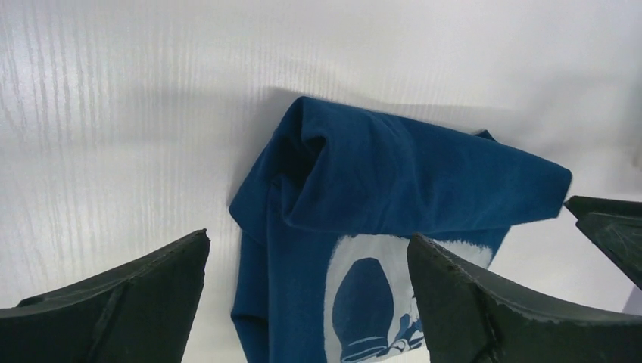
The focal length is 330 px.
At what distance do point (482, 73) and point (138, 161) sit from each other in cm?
26.3

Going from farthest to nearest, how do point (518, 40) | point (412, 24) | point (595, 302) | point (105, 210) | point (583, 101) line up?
1. point (595, 302)
2. point (583, 101)
3. point (518, 40)
4. point (412, 24)
5. point (105, 210)

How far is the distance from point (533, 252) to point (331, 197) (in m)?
0.341

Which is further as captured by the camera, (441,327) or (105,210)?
(105,210)

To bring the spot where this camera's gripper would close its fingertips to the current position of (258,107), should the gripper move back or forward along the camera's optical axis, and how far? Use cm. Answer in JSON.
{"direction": "forward", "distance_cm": 5.7}

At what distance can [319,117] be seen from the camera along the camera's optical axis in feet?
0.567

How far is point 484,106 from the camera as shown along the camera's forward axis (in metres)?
0.279

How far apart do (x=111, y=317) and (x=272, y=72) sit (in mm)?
160

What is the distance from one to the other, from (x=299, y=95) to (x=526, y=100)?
8.68 inches

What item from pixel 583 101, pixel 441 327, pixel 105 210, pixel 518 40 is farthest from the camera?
pixel 583 101

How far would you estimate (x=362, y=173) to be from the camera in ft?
0.581

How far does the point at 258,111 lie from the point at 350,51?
2.89 inches

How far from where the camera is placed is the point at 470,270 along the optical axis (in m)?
0.099

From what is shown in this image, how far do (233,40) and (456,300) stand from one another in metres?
0.175

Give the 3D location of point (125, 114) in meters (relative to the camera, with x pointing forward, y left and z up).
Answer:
(0.178, 0.111, 0.039)

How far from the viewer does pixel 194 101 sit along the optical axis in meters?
0.189

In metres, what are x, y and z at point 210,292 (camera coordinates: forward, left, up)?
(0.235, 0.084, -0.078)

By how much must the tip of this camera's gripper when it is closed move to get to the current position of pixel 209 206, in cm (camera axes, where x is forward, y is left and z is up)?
(6.6, 6.9, 1.0)

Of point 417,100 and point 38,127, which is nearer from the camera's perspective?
point 38,127

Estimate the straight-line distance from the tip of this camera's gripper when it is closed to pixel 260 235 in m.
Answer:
0.083

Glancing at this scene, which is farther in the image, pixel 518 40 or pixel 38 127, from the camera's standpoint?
pixel 518 40

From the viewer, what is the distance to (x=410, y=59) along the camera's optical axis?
236mm

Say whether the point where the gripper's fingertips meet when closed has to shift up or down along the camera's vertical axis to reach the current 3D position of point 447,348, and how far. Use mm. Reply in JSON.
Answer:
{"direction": "down", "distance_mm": 27}

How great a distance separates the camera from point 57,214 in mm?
181

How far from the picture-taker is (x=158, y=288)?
100mm

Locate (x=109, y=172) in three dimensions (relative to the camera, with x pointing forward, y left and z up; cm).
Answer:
(18.4, 12.4, 0.7)

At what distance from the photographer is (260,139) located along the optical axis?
21.2 cm
